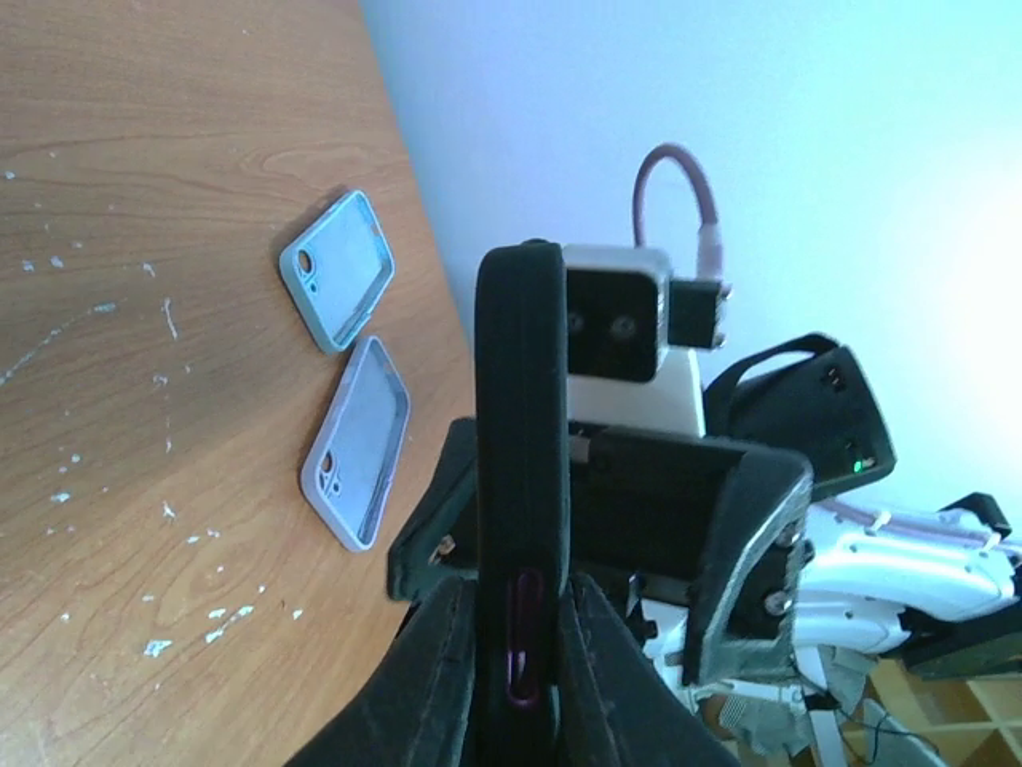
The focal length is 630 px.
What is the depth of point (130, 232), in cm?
27.9
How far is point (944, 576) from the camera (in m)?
0.370
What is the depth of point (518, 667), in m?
0.078
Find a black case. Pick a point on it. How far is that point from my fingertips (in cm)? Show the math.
Where the fingertips would meet: pixel (514, 614), depth: about 9.5 cm
Black case: pixel (521, 416), depth: about 7.9 cm
Ahead = object depth - fingertip depth = 7.9 - 9.5 = -1.6 cm
Right of the fingertips: about 0.1 cm
Down from the fingertips: about -3.1 cm
Distance = sqrt(ahead^2 + right^2 + down^2) = sqrt((-1.6)^2 + 0.1^2 + (-3.1)^2) = 3.5 cm
